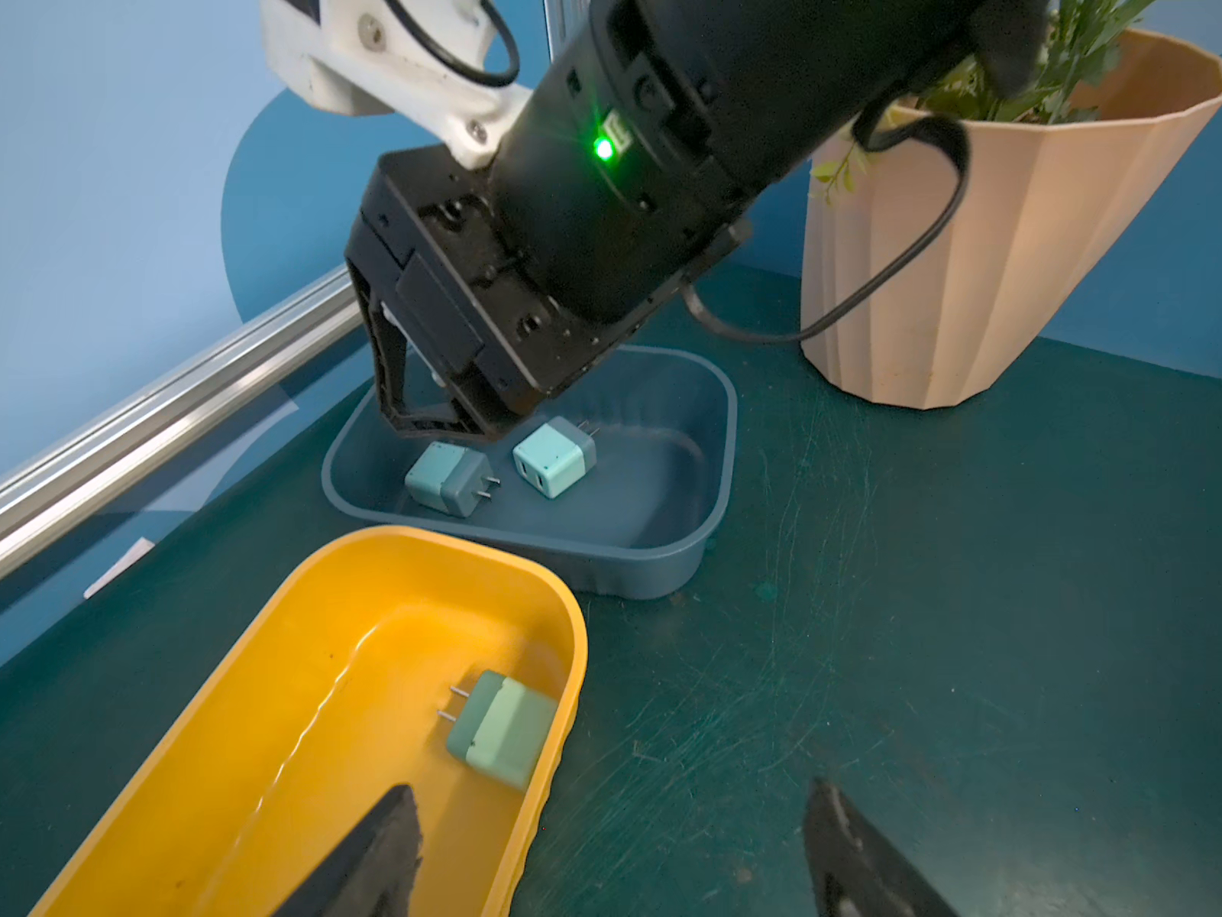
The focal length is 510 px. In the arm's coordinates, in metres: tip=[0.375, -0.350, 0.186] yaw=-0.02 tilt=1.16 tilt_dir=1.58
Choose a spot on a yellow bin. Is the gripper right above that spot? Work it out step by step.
Yellow bin: at (311, 724)
Spot straight below the gripper: (638, 871)
Error right in the picture ≈ -0.166 m
Error up in the picture ≈ 0.060 m
Picture right, in the arm's axes = (cos(yaw), sin(yaw)) = (cos(-0.02), sin(-0.02)) = (1.000, -0.020)
Picture up, in the arm's axes = (-sin(yaw), cos(yaw)) = (0.020, 1.000)
Move = error right × picture right + error up × picture up = -0.166 × (1.000, -0.020) + 0.060 × (0.020, 1.000) = (-0.165, 0.063) m
Goal = tip + move = (0.375, -0.350) + (-0.165, 0.063) = (0.210, -0.287) m
Length of the move = √((-0.165)² + 0.063²) = 0.177 m
Lined up (within 0.02 m)? 0.177 ≥ 0.02, so no
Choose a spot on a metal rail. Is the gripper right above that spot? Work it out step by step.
Metal rail: at (36, 517)
Spot straight below the gripper: (638, 871)
Error right in the picture ≈ -0.325 m
Error up in the picture ≈ 0.148 m
Picture right, in the arm's axes = (cos(yaw), sin(yaw)) = (cos(-0.02), sin(-0.02)) = (1.000, -0.020)
Picture up, in the arm's axes = (-sin(yaw), cos(yaw)) = (0.020, 1.000)
Move = error right × picture right + error up × picture up = -0.325 × (1.000, -0.020) + 0.148 × (0.020, 1.000) = (-0.322, 0.154) m
Goal = tip + move = (0.375, -0.350) + (-0.322, 0.154) = (0.053, -0.196) m
Length of the move = √((-0.322)² + 0.154²) = 0.357 m
Lined up (within 0.02 m)? 0.357 ≥ 0.02, so no
